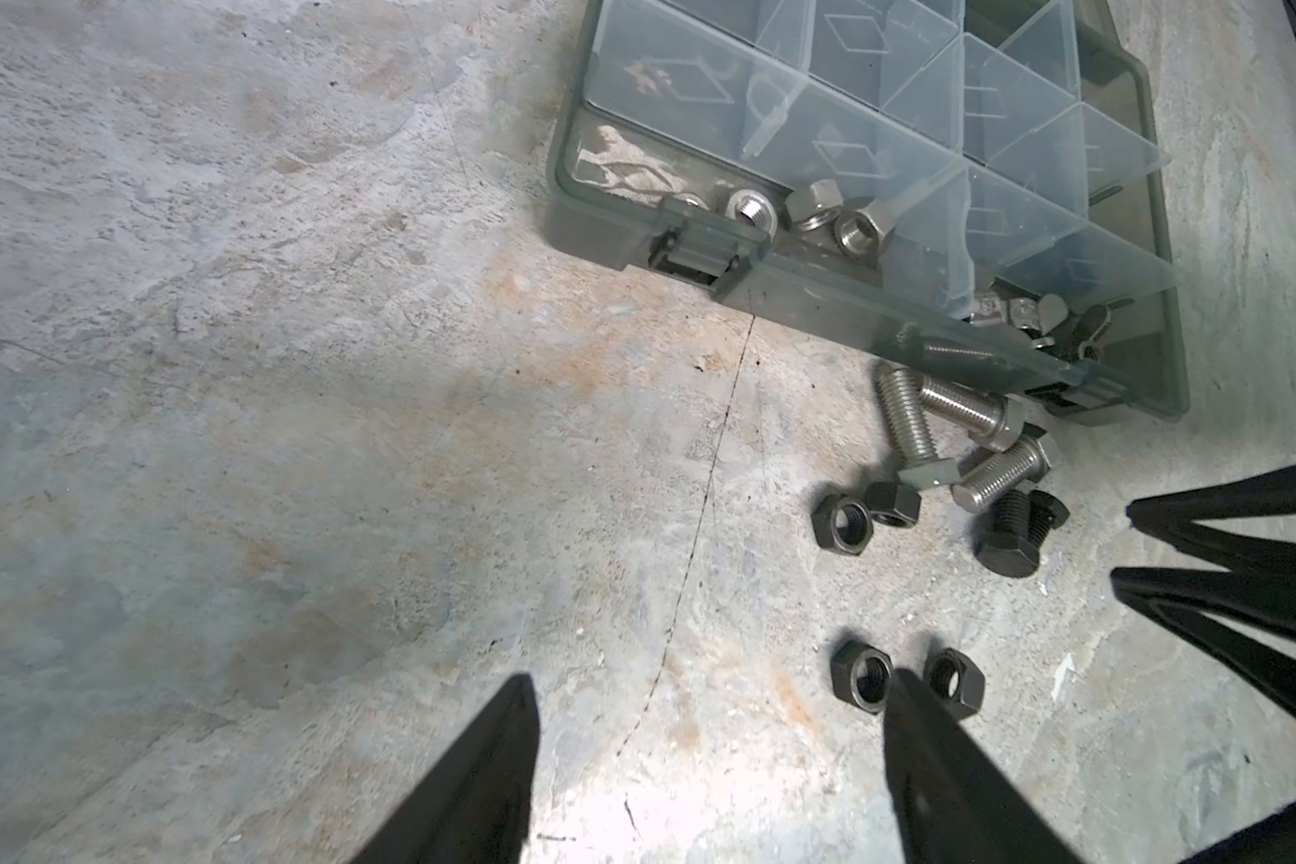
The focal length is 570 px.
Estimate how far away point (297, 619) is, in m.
0.159
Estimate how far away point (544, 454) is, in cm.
19.4
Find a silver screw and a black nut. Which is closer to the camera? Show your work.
Silver screw: pixel (993, 419), depth ~ 25.6 cm
Black nut: pixel (954, 678), depth ~ 22.4 cm
Comparison: 22.4 < 25.6
Answer: black nut
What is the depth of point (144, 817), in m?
0.138
